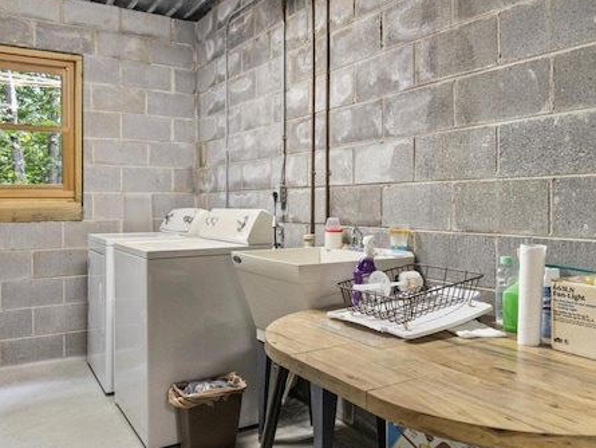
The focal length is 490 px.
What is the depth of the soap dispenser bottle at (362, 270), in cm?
175.7
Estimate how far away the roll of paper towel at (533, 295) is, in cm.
128.1
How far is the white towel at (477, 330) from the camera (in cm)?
139.7
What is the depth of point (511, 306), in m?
1.416
